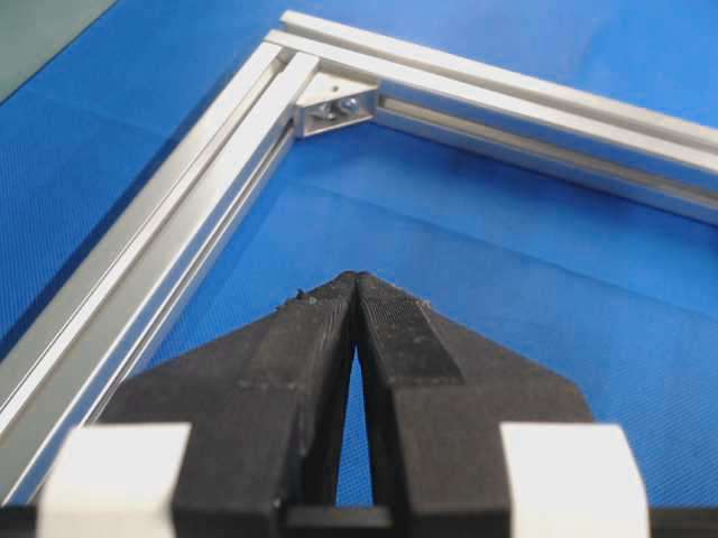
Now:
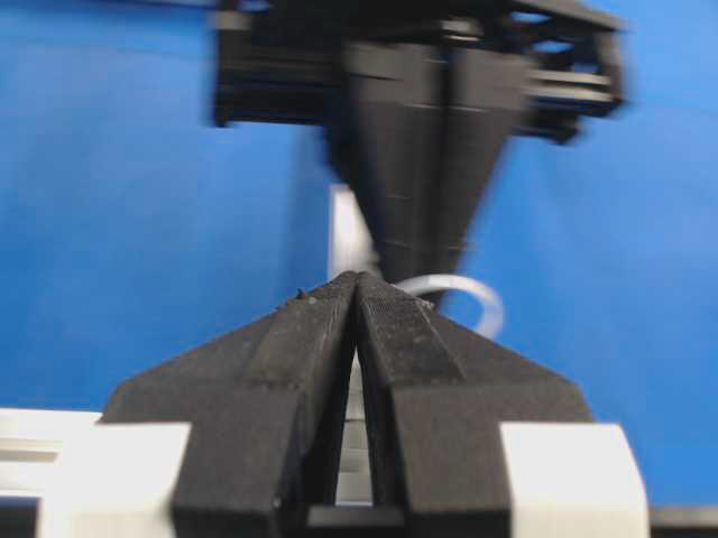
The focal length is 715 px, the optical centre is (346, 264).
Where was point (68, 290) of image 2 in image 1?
out of view
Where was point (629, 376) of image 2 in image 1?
out of view
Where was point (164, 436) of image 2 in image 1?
on the gripper
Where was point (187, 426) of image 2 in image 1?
on the gripper
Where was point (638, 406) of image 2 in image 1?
out of view
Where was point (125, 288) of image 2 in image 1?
out of view
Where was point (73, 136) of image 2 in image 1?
hidden
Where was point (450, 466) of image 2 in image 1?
on the gripper
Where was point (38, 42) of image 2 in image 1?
[418, 221]
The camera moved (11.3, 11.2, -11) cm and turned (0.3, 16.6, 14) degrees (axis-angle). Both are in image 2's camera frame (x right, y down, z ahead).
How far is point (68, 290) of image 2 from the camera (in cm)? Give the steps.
Same point in image 1: out of view, so can't triangulate
Depth ≈ 29.3 cm
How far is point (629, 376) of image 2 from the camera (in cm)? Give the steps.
Same point in image 1: out of view, so can't triangulate
Depth ≈ 29.9 cm
